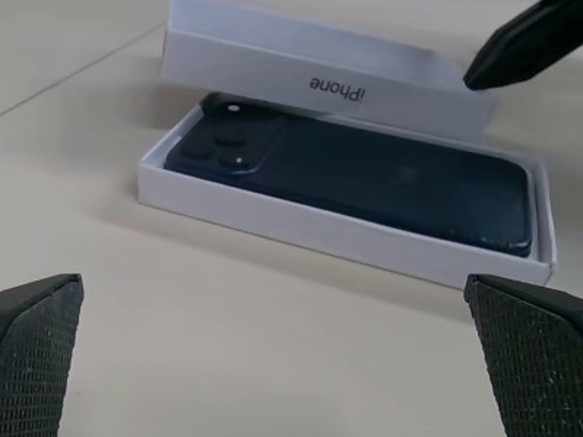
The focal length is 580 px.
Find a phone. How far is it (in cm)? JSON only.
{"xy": [463, 196], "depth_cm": 25.9}
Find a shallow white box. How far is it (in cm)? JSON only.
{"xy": [349, 238], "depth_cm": 24.3}
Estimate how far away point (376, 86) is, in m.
0.295
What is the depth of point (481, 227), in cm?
24.1
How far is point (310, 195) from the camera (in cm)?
25.0
